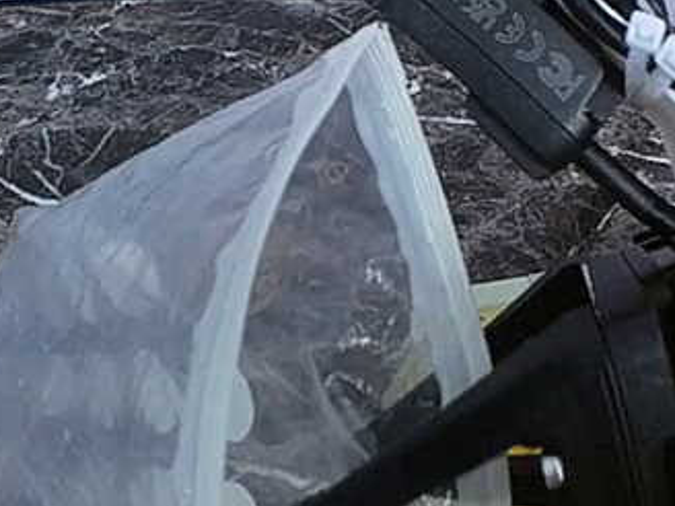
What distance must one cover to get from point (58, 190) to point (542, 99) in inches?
12.87

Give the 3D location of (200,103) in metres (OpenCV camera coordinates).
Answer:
(-0.086, -0.096, 0.441)

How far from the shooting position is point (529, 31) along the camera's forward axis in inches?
4.78

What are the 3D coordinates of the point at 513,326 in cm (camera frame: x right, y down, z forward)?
(4.4, 1.8, 17.1)

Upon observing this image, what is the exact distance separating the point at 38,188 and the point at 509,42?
32.9 centimetres

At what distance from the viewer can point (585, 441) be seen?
105mm

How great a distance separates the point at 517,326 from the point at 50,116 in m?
0.344

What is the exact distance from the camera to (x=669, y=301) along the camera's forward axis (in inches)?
4.76

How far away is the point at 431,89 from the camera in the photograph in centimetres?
49.6

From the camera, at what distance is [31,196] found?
377 mm

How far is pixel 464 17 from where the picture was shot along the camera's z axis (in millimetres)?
123

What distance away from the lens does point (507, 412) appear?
0.113 m

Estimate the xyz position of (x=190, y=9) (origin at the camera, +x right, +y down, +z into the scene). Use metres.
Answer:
(-0.103, -0.181, 0.492)

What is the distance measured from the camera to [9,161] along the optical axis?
0.386m

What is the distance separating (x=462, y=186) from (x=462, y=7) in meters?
0.333

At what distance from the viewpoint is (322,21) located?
0.514 meters
